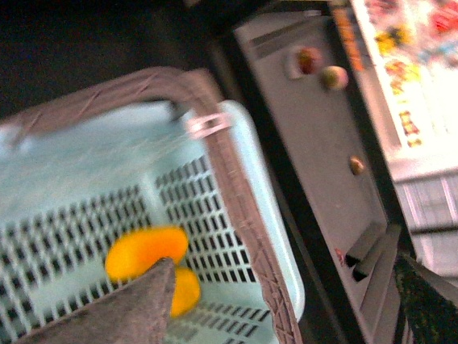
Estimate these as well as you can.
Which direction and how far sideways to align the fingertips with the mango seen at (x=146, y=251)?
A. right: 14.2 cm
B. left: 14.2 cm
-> B.
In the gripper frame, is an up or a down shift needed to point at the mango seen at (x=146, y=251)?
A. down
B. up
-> A.
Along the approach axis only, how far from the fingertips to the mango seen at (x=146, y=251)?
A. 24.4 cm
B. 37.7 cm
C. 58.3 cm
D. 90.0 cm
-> A.
